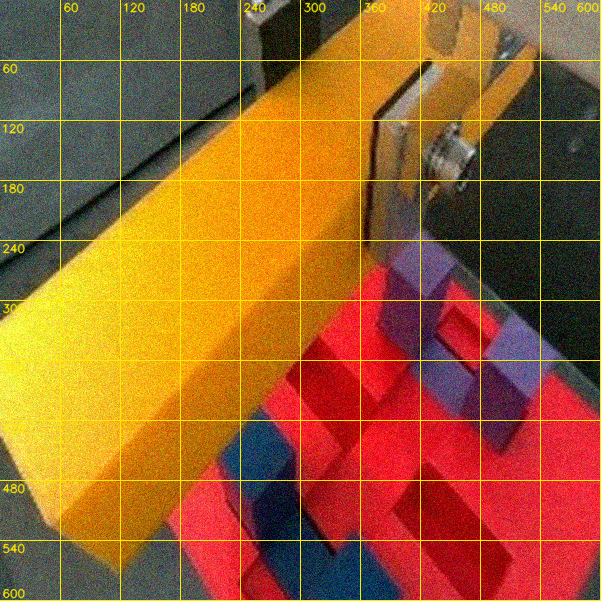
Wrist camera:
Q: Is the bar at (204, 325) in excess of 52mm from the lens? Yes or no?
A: Yes.
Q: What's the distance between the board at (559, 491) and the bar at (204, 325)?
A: I get 269mm.
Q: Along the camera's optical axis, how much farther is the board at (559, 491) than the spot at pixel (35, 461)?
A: By about 198mm.
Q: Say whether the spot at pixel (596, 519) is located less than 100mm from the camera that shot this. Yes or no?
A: No.
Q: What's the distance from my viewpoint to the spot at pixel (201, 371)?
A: 98mm.
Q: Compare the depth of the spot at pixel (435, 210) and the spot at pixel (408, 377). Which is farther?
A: The spot at pixel (435, 210) lies farther out.
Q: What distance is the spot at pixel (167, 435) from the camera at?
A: Maybe 99mm.
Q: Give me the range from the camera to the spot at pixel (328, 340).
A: Approximately 338mm.
